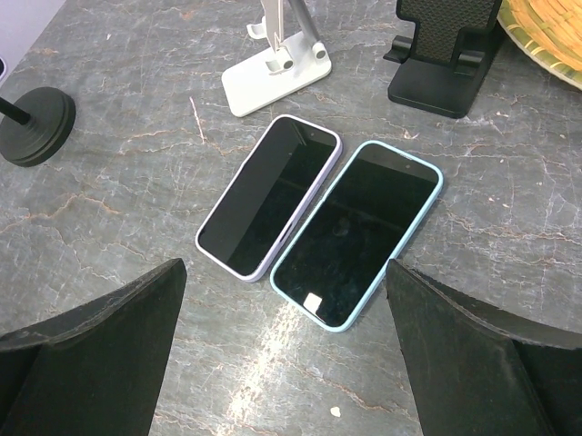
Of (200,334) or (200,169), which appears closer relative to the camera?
(200,334)

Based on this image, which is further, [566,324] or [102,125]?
[102,125]

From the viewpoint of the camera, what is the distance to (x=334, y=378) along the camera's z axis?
25.8 cm

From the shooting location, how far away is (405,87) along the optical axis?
1.013 feet

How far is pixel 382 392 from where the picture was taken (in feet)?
0.806

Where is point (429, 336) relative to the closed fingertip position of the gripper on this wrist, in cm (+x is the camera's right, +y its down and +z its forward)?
(4.4, 1.4, -4.4)

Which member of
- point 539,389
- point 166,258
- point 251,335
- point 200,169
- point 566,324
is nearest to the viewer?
point 539,389

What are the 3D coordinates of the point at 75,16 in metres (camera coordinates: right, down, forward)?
(-0.323, -0.305, 0.531)

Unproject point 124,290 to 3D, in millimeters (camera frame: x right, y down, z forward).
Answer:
(-51, 22, 109)

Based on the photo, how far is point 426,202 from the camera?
0.267 meters

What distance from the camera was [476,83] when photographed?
28.9 cm

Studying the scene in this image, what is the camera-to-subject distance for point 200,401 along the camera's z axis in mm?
283

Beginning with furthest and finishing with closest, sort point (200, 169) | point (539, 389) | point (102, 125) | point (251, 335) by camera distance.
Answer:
point (102, 125)
point (200, 169)
point (251, 335)
point (539, 389)

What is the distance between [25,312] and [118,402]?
368 millimetres

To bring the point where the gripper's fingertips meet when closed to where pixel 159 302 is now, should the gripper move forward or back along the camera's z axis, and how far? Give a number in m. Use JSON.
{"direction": "back", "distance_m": 0.027}

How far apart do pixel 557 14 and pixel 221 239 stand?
331mm

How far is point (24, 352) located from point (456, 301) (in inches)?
3.91

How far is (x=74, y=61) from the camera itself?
493 millimetres

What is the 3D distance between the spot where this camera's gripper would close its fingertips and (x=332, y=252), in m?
0.133

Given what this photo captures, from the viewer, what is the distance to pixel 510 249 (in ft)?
0.819

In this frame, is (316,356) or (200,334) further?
(200,334)

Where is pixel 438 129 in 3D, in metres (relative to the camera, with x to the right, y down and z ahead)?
(0.125, -0.075, 0.295)

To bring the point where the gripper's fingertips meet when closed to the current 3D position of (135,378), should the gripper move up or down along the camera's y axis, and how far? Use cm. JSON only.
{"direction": "down", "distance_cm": 2.5}

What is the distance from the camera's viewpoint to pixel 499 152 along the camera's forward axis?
27.4 cm

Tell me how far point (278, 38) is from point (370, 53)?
0.098 m

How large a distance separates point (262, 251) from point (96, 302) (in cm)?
19.9

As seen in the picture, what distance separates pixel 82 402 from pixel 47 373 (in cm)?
1.5
